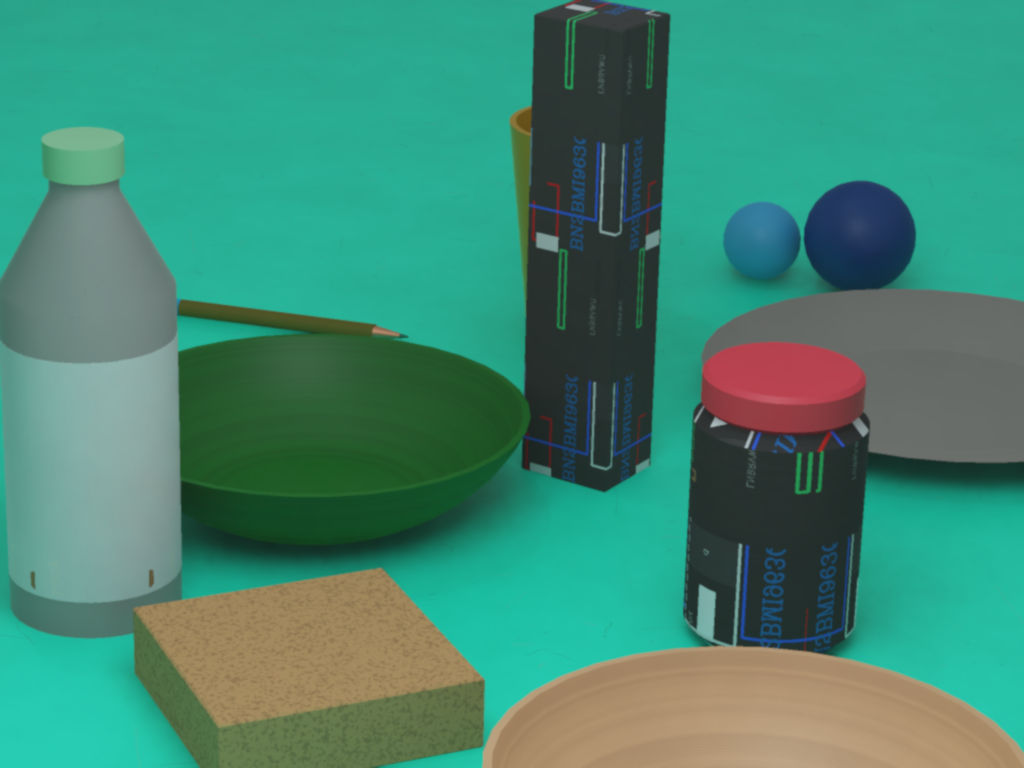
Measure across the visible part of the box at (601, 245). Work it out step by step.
Real size ~ 5.5 cm
Opposite edges: (528, 242), (659, 248)
Size in the image = sqrt((659 - 528)**2 + (248 - 242)**2) = 131 px
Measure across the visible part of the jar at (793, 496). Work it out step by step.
Real size ~ 6.5 cm
Opposite edges: (689, 489), (863, 502)
Size in the image = sqrt((863 - 689)**2 + (502 - 489)**2) = 174 px
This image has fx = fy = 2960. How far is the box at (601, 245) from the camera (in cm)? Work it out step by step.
Depth = focal length * real size / size in the image = 2960 * 5.5 / 131 = 124.3 cm
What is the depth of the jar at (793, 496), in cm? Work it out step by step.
Depth = focal length * real size / size in the image = 2960 * 6.5 / 174 = 110.6 cm
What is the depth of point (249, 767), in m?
1.013
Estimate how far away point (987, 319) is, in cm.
143.8
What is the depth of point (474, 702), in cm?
104.1
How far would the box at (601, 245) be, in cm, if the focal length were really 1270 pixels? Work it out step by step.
Depth = focal length * real size / size in the image = 1270 * 5.5 / 131 = 53.3 cm
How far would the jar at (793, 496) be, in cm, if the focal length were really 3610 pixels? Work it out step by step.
Depth = focal length * real size / size in the image = 3610 * 6.5 / 174 = 134.9 cm
